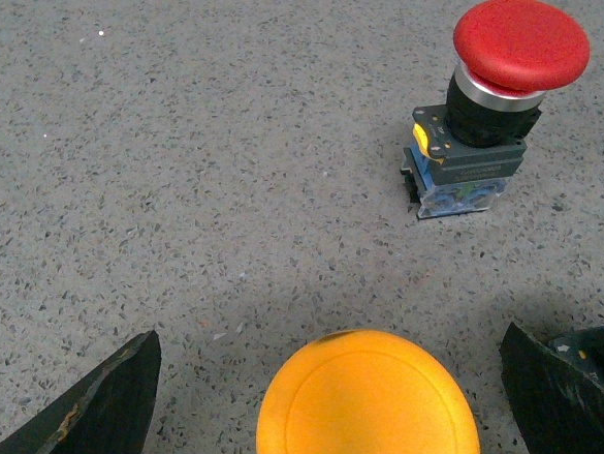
Input: To get the yellow button located at (364, 418) over to the red-capped button located at (523, 46), would it have to go right or left in the image?
Output: Right
Input: Which direction in the image, down or up, should the red-capped button located at (523, 46) be moved toward the yellow button located at (364, 418)?
Output: Down
Input: To get the yellow button located at (364, 418) over to the red-capped button located at (523, 46), would it have to move closer to the camera or farther from the camera?
Output: Farther
